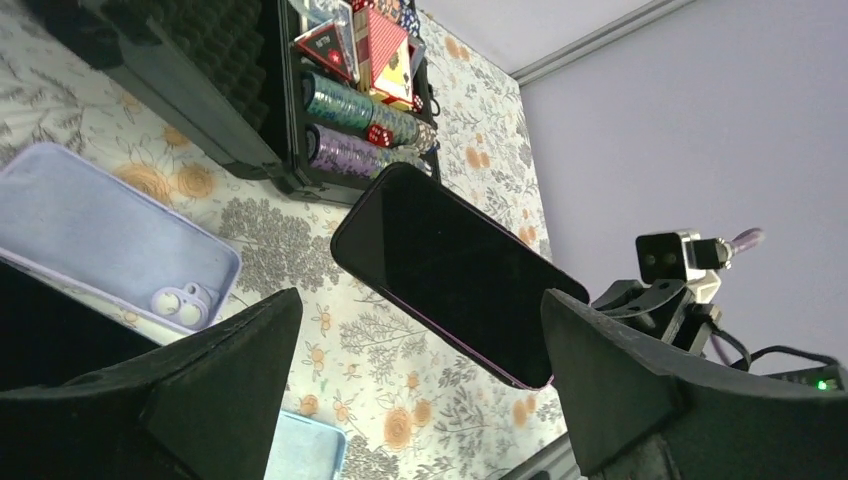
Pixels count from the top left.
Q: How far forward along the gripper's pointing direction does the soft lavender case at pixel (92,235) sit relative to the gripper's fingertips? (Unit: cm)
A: ~10.2 cm
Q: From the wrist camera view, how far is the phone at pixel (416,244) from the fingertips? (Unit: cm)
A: ~9.8 cm
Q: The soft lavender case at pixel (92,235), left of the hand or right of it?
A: Left
